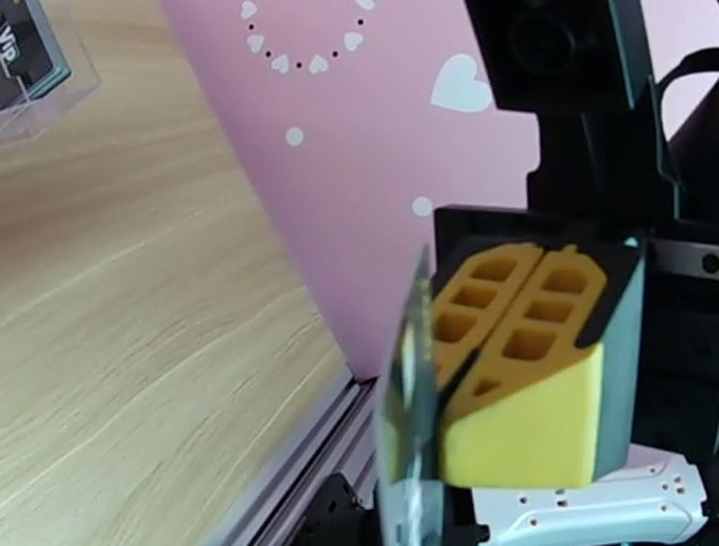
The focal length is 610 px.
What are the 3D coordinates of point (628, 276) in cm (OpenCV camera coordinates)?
(6.4, 0.0, 13.6)

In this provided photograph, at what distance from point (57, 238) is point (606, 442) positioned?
372 mm

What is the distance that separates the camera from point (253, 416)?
19.29 inches

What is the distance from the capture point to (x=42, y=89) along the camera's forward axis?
13.61 inches

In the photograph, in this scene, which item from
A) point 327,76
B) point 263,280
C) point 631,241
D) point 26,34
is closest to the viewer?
point 631,241

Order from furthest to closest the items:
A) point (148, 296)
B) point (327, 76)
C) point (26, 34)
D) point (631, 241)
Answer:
1. point (327, 76)
2. point (148, 296)
3. point (26, 34)
4. point (631, 241)

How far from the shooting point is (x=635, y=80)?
0.142 meters

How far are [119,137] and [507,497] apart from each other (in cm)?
42.5

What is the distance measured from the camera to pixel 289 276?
0.650m

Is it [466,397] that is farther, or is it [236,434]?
[236,434]

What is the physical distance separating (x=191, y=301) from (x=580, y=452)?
411mm

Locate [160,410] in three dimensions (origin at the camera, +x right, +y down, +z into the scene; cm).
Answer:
(-13.9, 9.3, 40.2)

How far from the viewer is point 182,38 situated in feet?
2.372

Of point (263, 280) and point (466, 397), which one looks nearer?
point (466, 397)

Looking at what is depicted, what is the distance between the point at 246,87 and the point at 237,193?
17.1 centimetres

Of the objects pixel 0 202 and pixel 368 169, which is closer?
pixel 0 202

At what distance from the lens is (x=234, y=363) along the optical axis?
1.646ft

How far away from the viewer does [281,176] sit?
0.732 m

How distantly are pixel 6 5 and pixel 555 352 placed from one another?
1.335ft

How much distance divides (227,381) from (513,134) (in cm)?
40.6

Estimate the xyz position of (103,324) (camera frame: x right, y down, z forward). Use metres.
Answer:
(-0.175, 0.033, 0.390)

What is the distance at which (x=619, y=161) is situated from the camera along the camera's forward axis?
168 millimetres

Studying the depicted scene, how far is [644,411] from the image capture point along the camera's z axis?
6.53 inches
